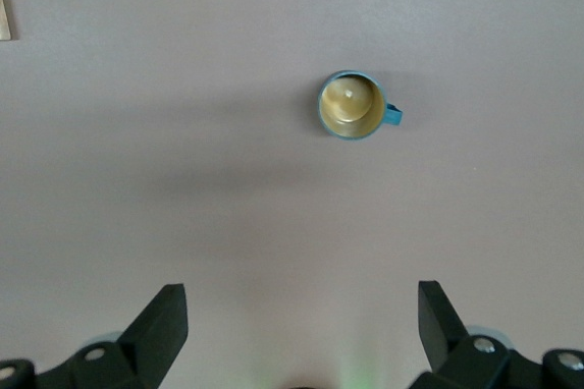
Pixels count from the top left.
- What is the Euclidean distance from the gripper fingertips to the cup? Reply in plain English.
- Around 0.409 meters, I'd say.
